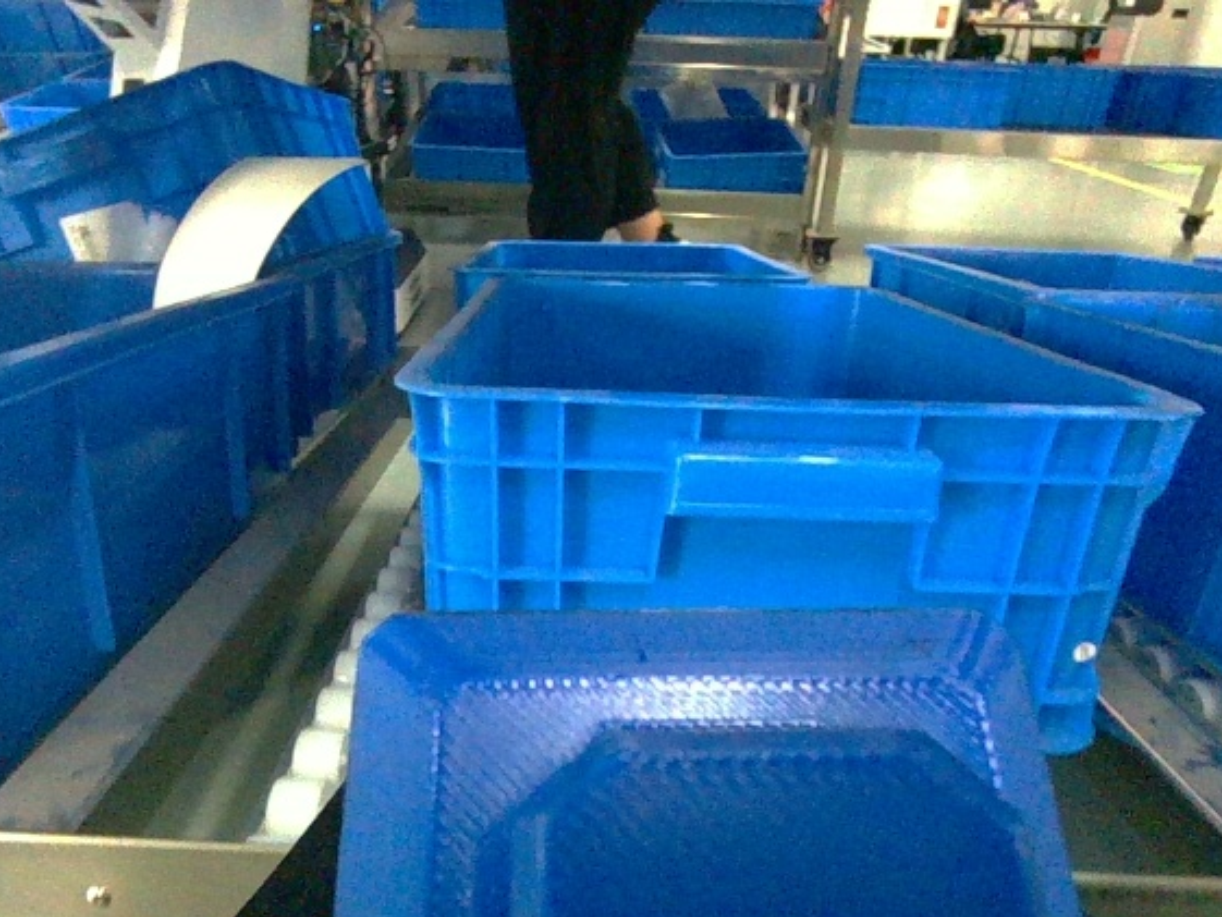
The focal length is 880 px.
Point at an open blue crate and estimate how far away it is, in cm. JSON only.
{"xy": [791, 434], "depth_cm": 33.8}
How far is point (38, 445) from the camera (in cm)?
36.7
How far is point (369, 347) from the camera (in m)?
1.032
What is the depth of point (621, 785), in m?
0.078
